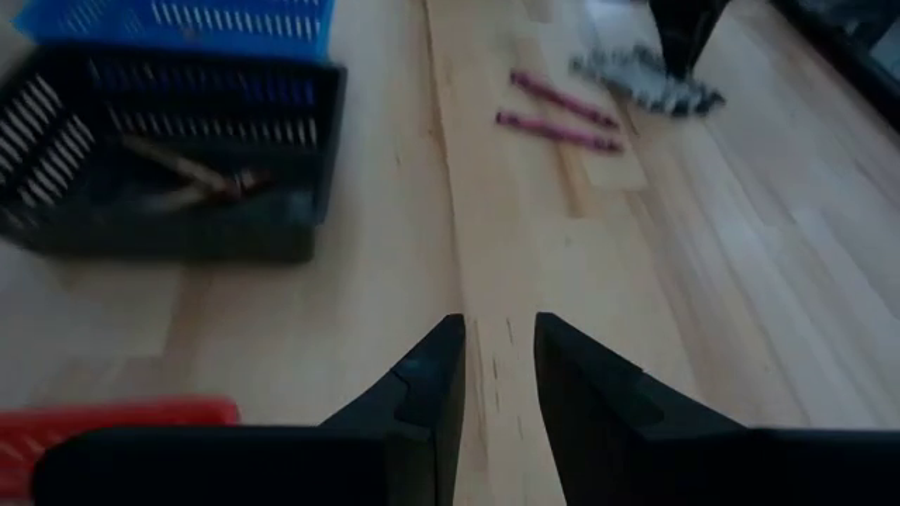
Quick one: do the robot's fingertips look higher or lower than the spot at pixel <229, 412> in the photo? In the photo, the robot's fingertips appear higher than the spot at pixel <229, 412>.
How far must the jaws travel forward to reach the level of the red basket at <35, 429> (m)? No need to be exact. Moving straight along its axis, the tool tip reaches the level of the red basket at <35, 429> after 0.01 m.
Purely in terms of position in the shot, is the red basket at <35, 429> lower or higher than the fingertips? In the shot, the red basket at <35, 429> appears lower than the fingertips.
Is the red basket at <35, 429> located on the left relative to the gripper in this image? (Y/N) Y
